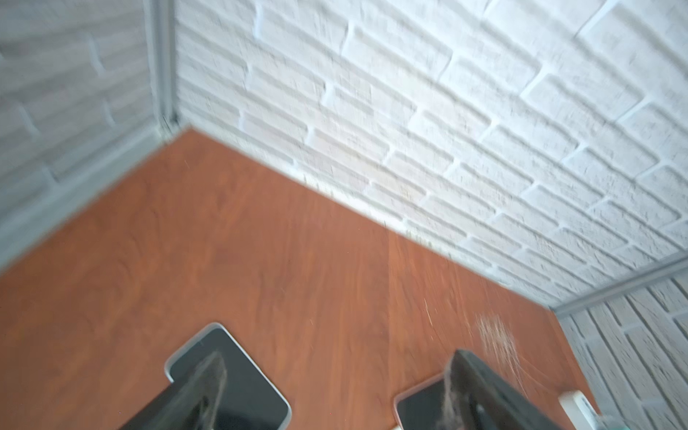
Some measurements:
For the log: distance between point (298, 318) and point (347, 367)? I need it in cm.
9.9 centimeters
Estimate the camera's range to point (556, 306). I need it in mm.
783 millimeters
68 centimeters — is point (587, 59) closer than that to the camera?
yes
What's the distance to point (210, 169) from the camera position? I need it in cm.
45.6 centimeters
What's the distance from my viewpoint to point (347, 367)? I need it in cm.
36.4 centimeters
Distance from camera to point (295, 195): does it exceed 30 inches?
no
